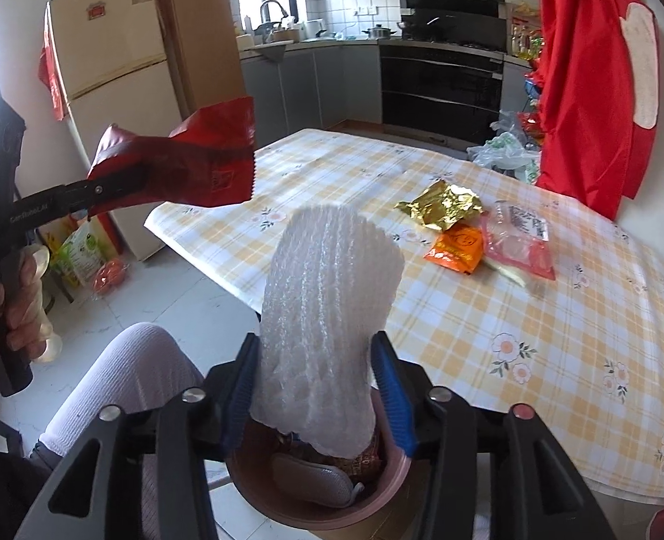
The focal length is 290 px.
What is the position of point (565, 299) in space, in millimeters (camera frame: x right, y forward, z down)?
(346, 326, 44)

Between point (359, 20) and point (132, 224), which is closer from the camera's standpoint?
point (132, 224)

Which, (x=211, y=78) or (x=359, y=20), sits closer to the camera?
(x=211, y=78)

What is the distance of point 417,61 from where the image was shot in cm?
156.1

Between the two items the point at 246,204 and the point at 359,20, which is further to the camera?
the point at 359,20

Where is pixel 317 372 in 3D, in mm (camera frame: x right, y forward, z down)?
(-6, 115, 42)

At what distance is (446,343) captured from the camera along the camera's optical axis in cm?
30.7

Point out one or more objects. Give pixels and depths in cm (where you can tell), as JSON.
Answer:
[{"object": "table", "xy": [481, 339], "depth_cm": 30.4}, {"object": "cream fridge", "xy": [113, 89], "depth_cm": 71.5}, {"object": "red garment", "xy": [594, 89]}]

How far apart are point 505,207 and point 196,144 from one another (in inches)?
16.68

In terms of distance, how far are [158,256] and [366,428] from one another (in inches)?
55.58

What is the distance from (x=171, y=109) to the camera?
984 millimetres

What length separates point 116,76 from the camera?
0.693 metres

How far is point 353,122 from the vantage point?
2156 millimetres

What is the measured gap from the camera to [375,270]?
13.9cm

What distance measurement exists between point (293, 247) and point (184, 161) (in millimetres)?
98

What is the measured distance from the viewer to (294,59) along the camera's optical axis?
1.459 meters

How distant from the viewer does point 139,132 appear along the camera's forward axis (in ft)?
2.995

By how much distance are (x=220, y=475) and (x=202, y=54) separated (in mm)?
1525
